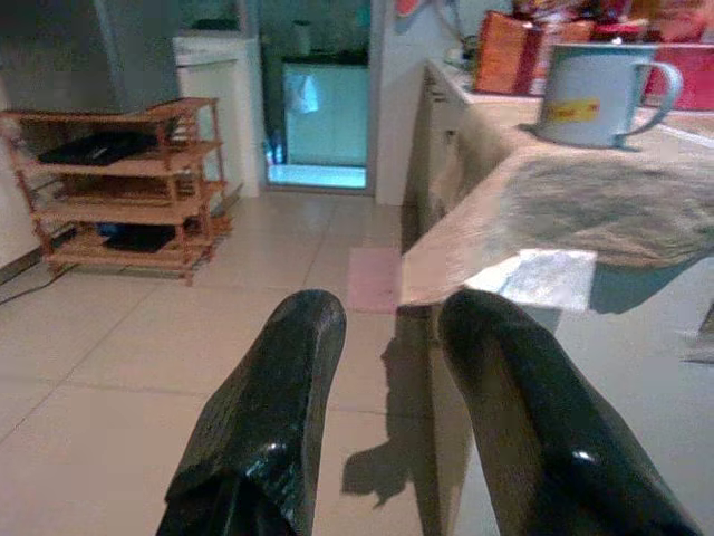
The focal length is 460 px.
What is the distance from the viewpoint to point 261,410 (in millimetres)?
61

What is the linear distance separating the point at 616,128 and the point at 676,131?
160 mm

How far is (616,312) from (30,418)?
126.9 cm

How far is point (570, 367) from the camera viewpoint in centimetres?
7.0

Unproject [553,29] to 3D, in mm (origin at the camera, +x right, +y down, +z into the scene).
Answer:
(304, -383, 722)

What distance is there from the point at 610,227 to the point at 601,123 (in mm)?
91

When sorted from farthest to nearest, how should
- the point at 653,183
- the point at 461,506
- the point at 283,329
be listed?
the point at 461,506, the point at 653,183, the point at 283,329

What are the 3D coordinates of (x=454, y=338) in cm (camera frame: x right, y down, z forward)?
(2.0, 1.5, 9.7)

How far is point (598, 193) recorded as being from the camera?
0.40m

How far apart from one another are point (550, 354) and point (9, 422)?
4.490ft

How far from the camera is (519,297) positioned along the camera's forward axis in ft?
1.41

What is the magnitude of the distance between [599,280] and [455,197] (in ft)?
0.73

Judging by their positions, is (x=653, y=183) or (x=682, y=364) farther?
(x=682, y=364)

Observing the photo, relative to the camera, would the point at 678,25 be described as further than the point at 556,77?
Yes

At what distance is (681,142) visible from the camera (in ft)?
1.42

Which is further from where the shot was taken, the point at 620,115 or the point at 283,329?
the point at 620,115

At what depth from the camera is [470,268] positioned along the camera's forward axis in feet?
1.28

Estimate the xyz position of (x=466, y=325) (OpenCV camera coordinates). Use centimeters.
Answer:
(2.1, 1.1, 9.1)

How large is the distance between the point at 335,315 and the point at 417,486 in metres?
1.00

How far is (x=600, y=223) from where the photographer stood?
408 millimetres

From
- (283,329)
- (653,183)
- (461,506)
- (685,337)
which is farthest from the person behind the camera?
(461,506)

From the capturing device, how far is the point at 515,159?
1.279ft

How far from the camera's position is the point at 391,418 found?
114.8cm
